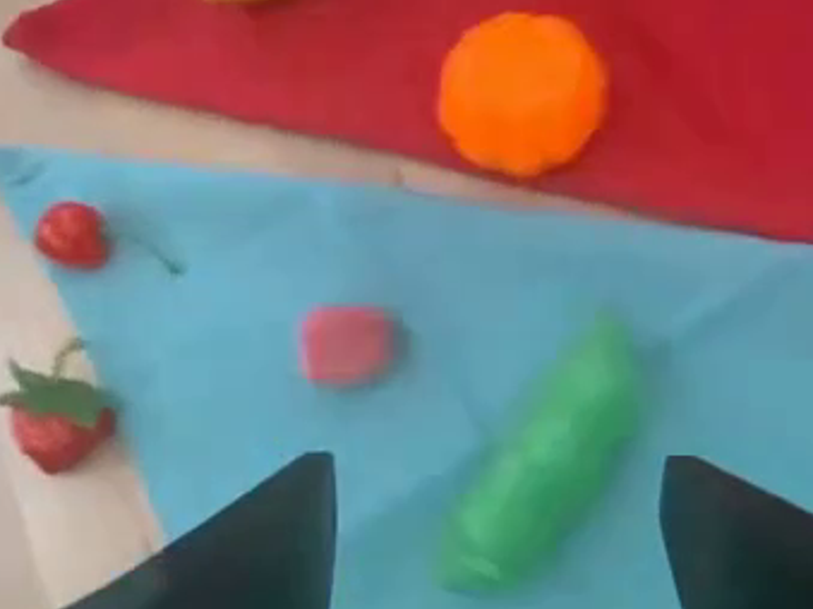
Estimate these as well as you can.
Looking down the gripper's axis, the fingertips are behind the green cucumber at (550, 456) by 10.1 centimetres.
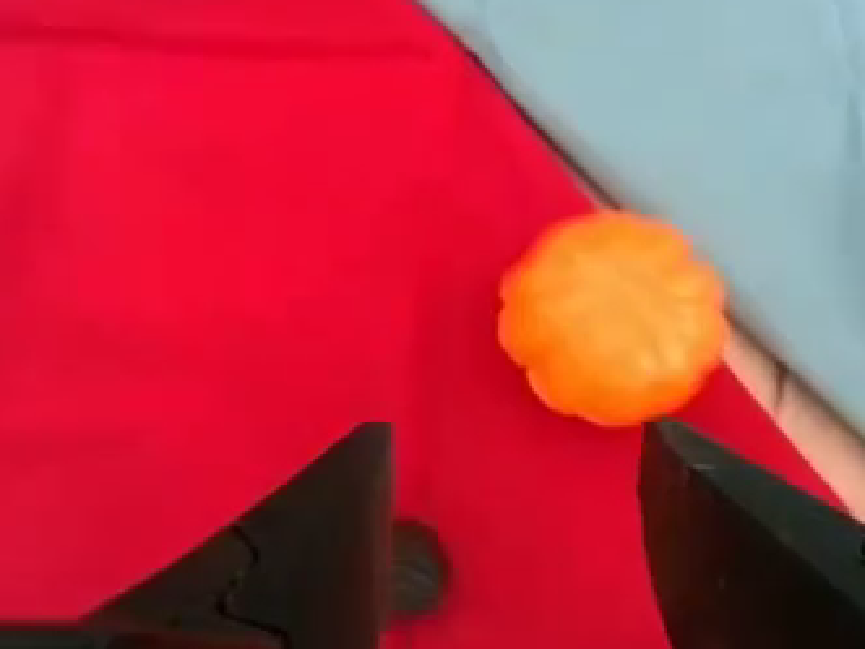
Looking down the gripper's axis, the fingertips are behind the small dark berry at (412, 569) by 5.5 centimetres.
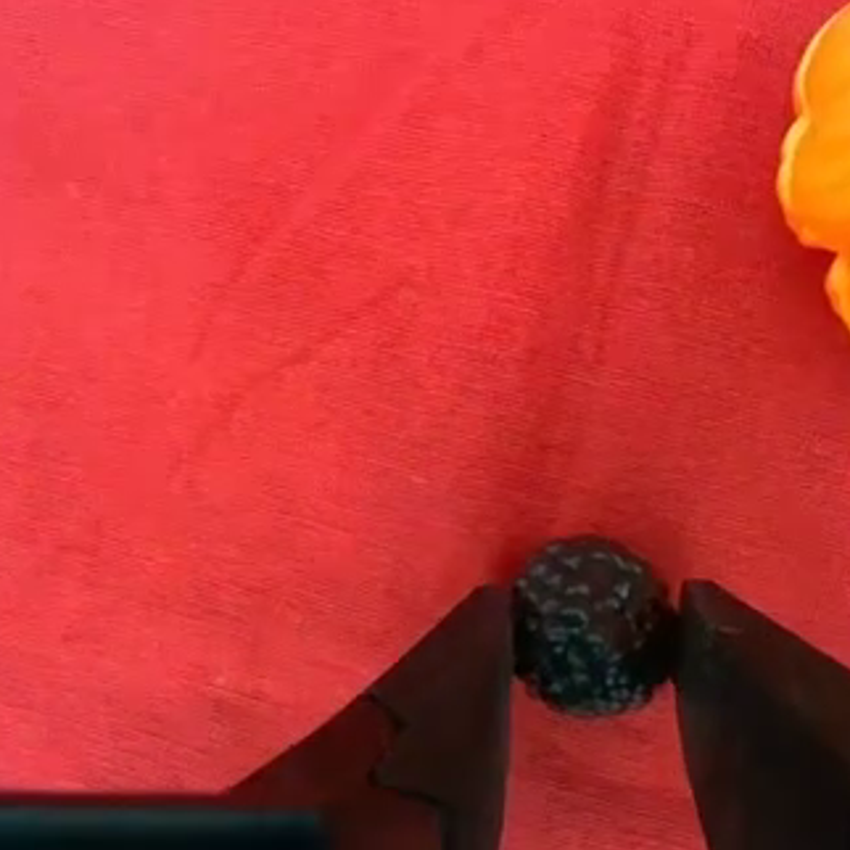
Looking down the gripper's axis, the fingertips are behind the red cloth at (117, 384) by 1.5 centimetres.
